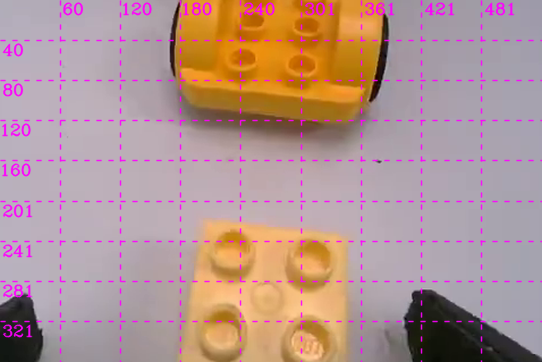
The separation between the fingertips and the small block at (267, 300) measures 13 millimetres.
